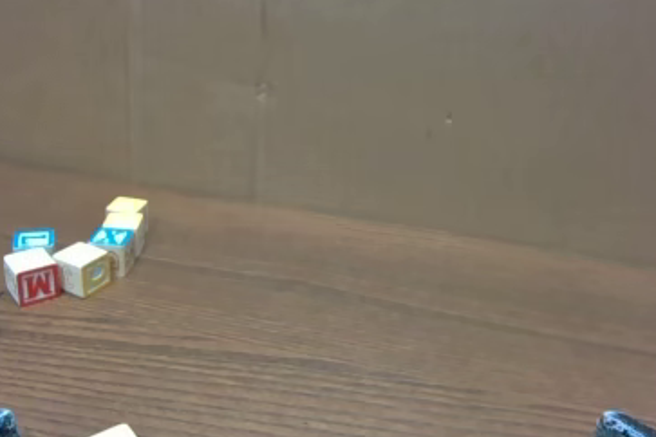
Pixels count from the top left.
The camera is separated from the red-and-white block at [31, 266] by 0.431 metres.
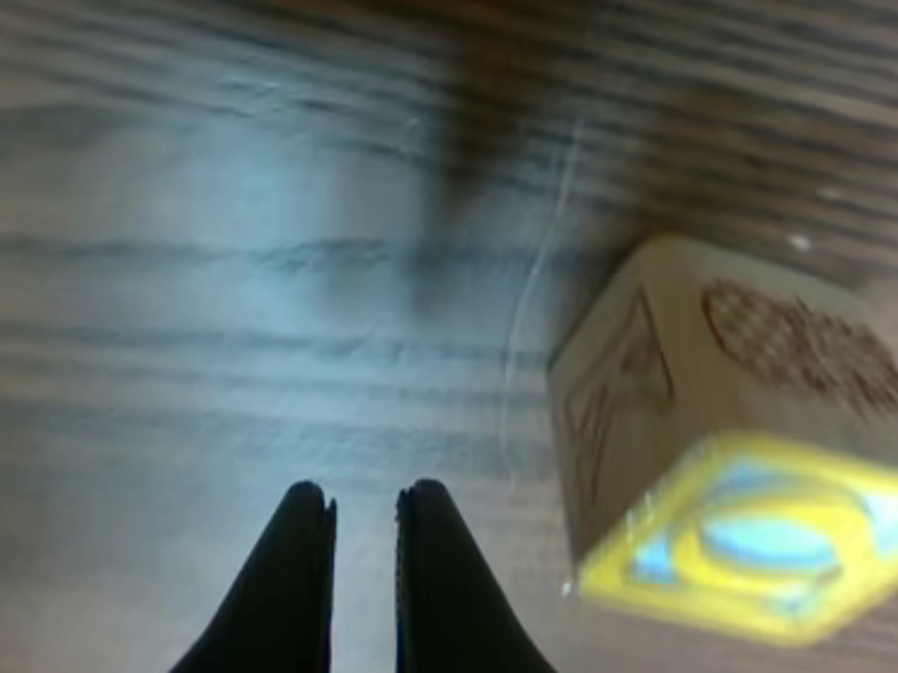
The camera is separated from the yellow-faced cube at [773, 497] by 0.074 metres.
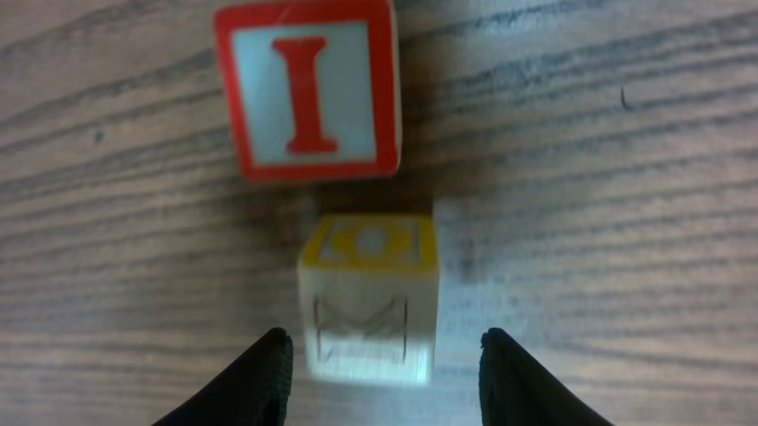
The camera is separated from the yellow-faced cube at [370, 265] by 0.080 metres.
